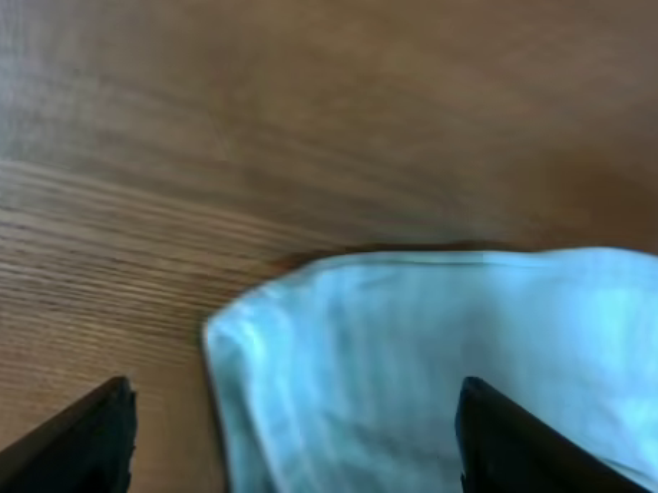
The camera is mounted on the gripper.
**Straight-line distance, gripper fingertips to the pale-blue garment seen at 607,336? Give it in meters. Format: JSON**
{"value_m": 0.164}

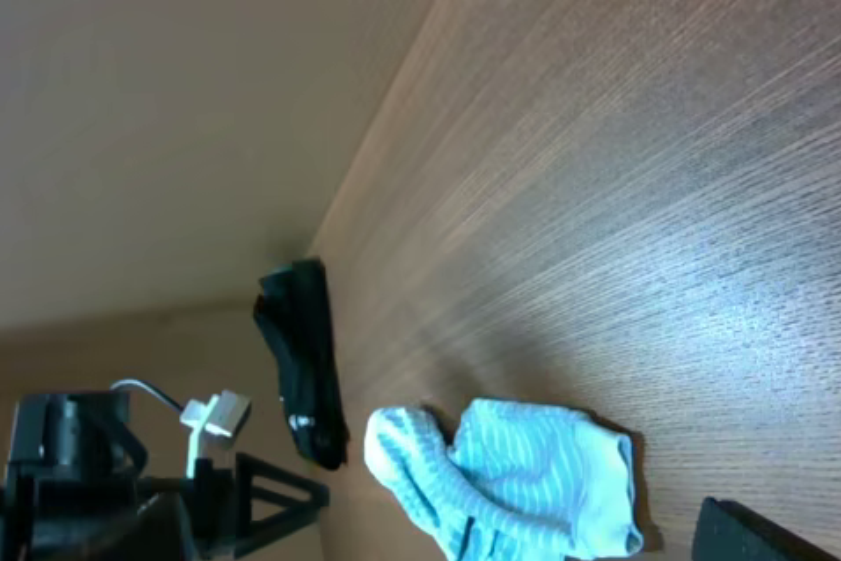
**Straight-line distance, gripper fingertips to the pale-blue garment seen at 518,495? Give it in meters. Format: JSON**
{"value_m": 0.288}

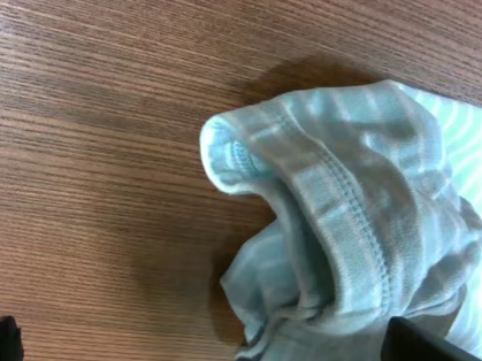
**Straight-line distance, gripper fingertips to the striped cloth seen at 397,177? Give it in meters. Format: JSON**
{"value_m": 0.081}

